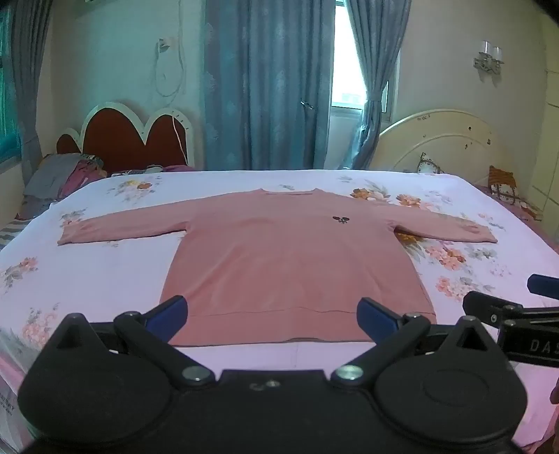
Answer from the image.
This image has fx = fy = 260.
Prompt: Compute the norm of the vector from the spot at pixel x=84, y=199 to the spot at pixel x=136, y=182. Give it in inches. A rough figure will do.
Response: 8 inches.

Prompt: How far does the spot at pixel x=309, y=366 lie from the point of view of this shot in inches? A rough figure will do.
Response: 11 inches.

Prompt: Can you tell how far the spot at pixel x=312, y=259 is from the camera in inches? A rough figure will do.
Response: 19 inches.

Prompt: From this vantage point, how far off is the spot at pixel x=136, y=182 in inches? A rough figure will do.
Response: 34 inches.

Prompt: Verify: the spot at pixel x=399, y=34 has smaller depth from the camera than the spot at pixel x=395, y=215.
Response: No.

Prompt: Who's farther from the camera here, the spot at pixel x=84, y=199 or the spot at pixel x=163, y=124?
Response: The spot at pixel x=163, y=124.

